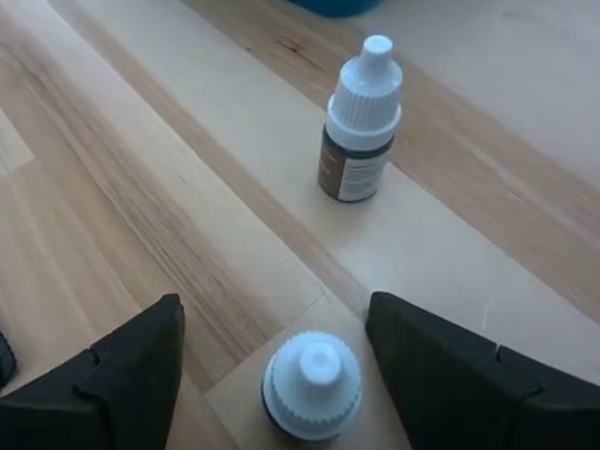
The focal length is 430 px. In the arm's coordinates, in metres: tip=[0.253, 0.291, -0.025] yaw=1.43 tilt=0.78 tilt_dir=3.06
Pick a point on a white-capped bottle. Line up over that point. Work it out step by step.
White-capped bottle: at (312, 384)
Where the gripper would land: (278, 314)
Gap right in the picture: about 0.003 m
Gap up in the picture: about -0.022 m
Picture right, in the arm's axes = (cos(yaw), sin(yaw)) = (cos(1.43), sin(1.43)) = (0.140, 0.990)
Picture up, in the arm's axes = (-sin(yaw), cos(yaw)) = (-0.990, 0.140)
Move = gap right * picture right + gap up * picture up = 0.003 * (0.140, 0.990) + (-0.022) * (-0.990, 0.140) = (0.022, 0.000) m
Goal = tip + move = (0.253, 0.291) + (0.022, 0.000) = (0.275, 0.291) m
Length of the move = sqrt(0.022^2 + 0.000^2) = 0.022 m
Lined up before the move (within 0.02 m)? 0.022 >= 0.02, so no
